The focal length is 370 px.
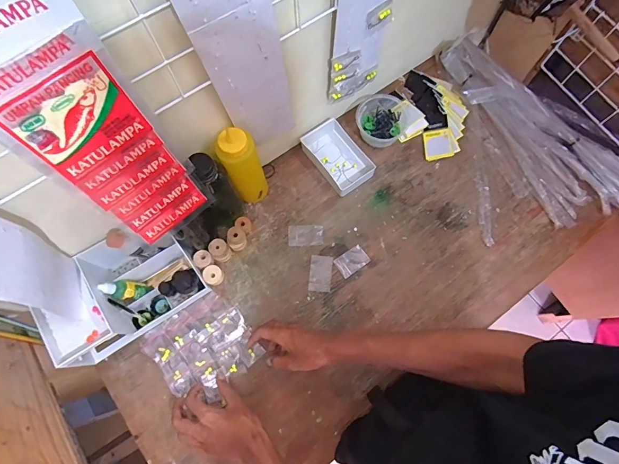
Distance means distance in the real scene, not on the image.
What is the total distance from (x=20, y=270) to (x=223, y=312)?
0.306 meters

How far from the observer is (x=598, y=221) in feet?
2.264

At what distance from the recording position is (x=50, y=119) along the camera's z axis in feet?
1.127

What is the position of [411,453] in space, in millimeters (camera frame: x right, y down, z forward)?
(112, 243, 407)

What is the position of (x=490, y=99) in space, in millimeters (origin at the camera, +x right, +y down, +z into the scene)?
(359, -262, 729)

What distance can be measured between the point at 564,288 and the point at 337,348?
90.8 centimetres

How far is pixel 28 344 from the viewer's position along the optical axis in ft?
1.909

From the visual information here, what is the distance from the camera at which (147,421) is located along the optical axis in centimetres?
62.3

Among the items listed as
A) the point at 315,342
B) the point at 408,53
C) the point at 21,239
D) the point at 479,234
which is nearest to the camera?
the point at 21,239

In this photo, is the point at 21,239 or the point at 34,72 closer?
the point at 34,72

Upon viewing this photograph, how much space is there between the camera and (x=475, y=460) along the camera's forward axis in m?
0.325

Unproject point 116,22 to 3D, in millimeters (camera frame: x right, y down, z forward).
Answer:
(-178, -194, 353)

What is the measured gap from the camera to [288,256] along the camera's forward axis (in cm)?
69.3

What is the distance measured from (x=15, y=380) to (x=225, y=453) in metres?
0.324

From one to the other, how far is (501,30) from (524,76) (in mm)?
117

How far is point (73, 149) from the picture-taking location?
0.371 metres

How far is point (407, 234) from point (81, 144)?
532 millimetres

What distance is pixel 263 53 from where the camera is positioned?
464mm

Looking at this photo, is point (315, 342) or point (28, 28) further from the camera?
point (315, 342)

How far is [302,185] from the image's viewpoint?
0.730 meters

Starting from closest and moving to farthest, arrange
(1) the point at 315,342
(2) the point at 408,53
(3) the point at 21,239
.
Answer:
(3) the point at 21,239
(1) the point at 315,342
(2) the point at 408,53

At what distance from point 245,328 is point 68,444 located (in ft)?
0.955

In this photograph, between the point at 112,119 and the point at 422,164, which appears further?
the point at 422,164
